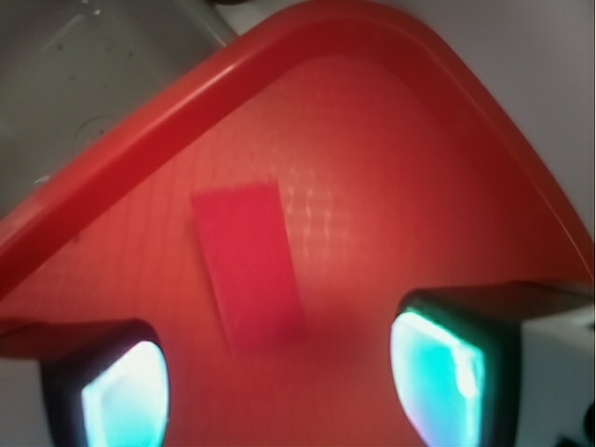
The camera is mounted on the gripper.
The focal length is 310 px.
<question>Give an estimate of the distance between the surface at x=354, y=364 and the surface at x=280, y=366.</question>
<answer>31 millimetres</answer>
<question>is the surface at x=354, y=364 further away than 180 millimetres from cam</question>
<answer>nope</answer>
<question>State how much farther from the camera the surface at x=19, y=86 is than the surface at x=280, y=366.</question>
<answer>66 millimetres</answer>
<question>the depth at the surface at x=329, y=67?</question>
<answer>139 millimetres</answer>
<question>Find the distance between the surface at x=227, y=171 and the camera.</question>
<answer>130 millimetres</answer>
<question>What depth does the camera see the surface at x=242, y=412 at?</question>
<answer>120 millimetres</answer>
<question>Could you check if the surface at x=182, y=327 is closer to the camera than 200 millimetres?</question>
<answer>yep</answer>
